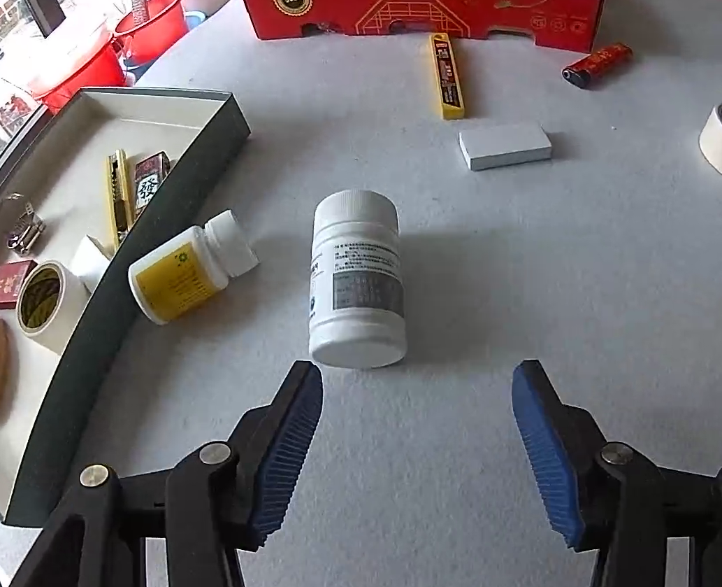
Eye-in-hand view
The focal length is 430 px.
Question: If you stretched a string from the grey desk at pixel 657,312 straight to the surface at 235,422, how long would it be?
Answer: 0.205 metres

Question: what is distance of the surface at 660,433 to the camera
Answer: 0.147 metres

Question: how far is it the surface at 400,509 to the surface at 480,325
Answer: 0.087 metres

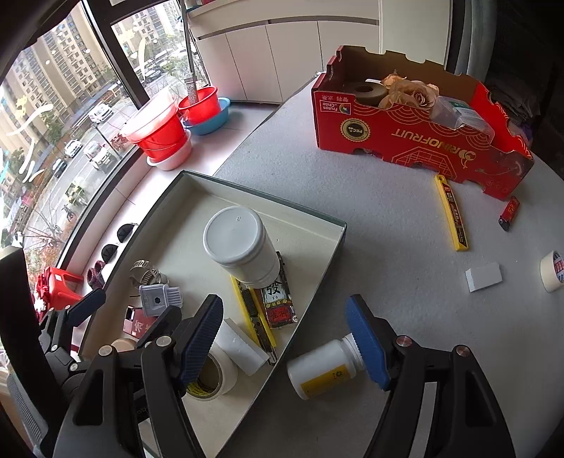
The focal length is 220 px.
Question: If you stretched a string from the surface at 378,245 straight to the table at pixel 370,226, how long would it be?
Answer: 0.022 metres

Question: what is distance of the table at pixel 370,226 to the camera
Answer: 0.206 metres

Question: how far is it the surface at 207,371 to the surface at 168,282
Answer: 0.102 metres

